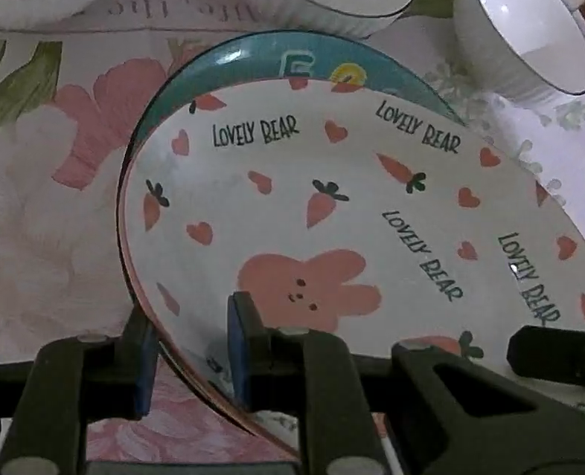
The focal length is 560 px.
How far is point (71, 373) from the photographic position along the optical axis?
0.084m

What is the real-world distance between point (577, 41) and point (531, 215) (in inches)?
8.66

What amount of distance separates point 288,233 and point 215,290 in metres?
0.043

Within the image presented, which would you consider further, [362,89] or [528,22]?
[528,22]

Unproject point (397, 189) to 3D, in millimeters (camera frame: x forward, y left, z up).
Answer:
(245, -47, 20)

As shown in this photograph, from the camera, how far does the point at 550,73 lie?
0.383 meters

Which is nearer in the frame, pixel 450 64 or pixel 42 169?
pixel 42 169

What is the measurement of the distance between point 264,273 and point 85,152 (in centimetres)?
11.4

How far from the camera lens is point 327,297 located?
0.668ft

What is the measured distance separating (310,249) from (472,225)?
80 millimetres

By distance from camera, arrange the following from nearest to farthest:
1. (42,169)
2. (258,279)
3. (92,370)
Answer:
(92,370) < (258,279) < (42,169)

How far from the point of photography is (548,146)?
39.6 centimetres

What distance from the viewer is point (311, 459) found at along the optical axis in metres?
0.067

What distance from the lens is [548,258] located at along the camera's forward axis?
0.752 ft

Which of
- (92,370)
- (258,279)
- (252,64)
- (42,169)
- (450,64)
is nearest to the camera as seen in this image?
(92,370)

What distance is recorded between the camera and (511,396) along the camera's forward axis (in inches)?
3.26

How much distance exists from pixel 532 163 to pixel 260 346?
335mm

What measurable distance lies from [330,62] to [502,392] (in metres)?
0.229

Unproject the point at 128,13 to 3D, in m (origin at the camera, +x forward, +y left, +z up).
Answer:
(0.280, 0.088, 0.124)

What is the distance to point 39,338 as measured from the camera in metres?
0.217

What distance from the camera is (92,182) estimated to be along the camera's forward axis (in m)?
0.246

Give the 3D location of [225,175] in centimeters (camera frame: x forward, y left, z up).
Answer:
(21.5, 2.6, 2.4)

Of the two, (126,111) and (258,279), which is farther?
(126,111)
